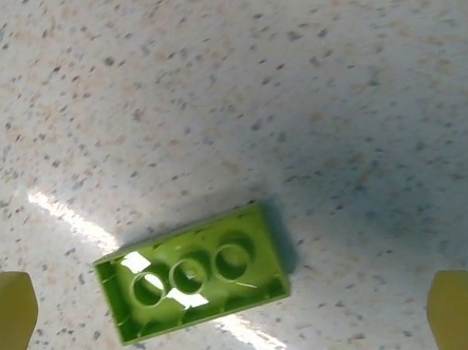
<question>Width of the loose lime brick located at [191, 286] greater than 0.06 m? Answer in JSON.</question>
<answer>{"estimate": false}</answer>
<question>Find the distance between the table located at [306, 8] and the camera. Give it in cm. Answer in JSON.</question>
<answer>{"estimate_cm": 15}</answer>
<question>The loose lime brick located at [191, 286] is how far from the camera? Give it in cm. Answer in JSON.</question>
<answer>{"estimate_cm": 14}</answer>
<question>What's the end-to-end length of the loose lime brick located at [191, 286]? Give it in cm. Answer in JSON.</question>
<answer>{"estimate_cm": 6}</answer>
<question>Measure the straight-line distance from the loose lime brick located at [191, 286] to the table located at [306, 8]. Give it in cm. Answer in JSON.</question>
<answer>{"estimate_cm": 11}</answer>
